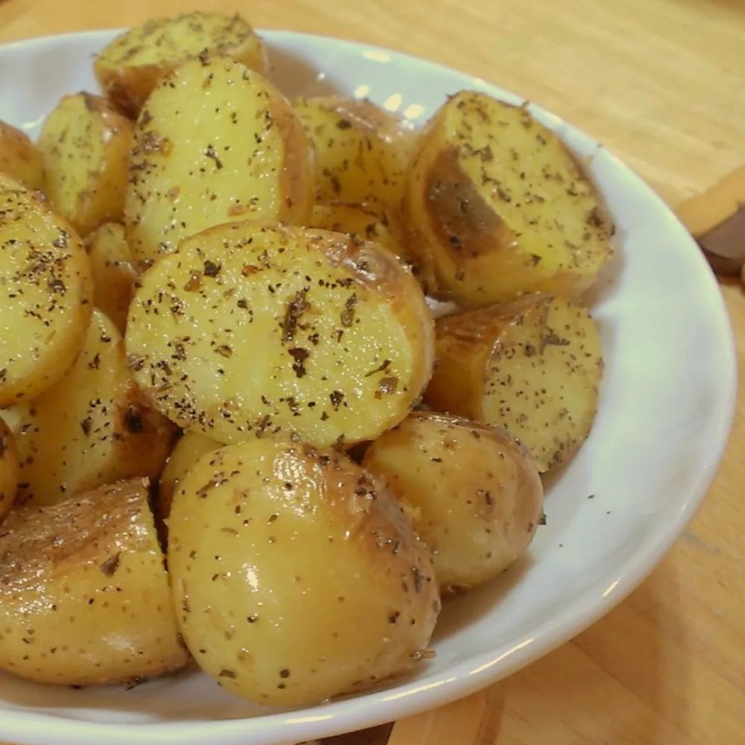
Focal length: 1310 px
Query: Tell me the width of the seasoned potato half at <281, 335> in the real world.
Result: 34 mm
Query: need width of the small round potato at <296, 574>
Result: 44 mm
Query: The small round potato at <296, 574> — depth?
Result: 193 mm
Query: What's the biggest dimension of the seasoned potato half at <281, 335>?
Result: 50 mm
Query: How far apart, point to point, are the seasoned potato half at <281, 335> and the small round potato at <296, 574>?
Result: 43 mm
